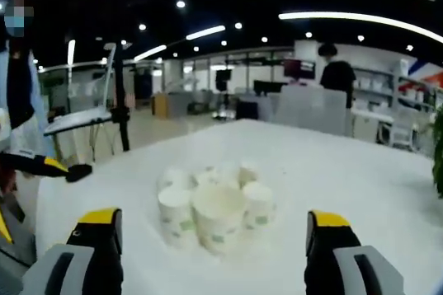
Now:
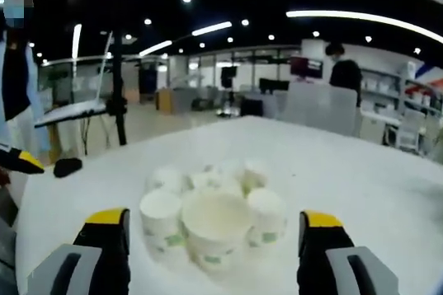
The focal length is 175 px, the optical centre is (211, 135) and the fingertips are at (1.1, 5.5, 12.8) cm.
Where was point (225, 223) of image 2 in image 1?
[226, 208]
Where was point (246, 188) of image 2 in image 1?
[241, 182]
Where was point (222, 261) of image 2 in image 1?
[225, 240]
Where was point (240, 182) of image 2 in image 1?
[237, 178]
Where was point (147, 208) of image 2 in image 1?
[164, 199]
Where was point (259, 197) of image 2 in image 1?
[253, 189]
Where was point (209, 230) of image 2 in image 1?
[215, 213]
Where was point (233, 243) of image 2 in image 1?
[233, 224]
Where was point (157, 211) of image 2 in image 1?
[174, 201]
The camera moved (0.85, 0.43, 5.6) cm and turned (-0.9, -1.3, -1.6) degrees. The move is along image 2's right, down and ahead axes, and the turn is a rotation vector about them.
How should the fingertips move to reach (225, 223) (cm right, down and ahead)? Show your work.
Same point in image 1: (226, 208)
Lens distortion: too large to triangulate
Depth ≈ 15.8 cm
Right of the camera ≈ 1.3 cm
Down from the camera ≈ 8.8 cm
From the fingertips = (right, down, depth) − fingertips = (1.3, 8.8, 15.8) − (1.1, 5.5, 12.8) = (0.2, 3.3, 3.0) cm
Between the fingers? no
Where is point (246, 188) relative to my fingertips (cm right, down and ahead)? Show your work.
Same point in image 1: (241, 182)
Lens distortion: small
With the camera's turn undone = (241, 182) rotated by (0.9, 1.3, 1.6) degrees = (244, 180)
Shift in y = 180 − 188 = -8 px, too small to triangulate
Depth ≈ 24.8 cm
Right of the camera ≈ 5.1 cm
Down from the camera ≈ 7.9 cm
From the fingertips = (right, down, depth) − fingertips = (5.1, 7.9, 24.8) − (1.1, 5.5, 12.8) = (4.0, 2.4, 12.0) cm
Between the fingers? no
